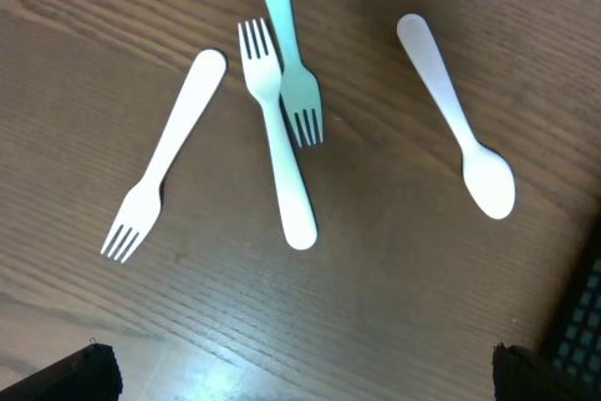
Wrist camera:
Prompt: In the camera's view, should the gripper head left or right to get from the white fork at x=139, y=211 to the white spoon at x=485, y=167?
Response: Right

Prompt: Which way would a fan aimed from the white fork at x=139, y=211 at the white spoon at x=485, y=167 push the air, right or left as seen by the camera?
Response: Right

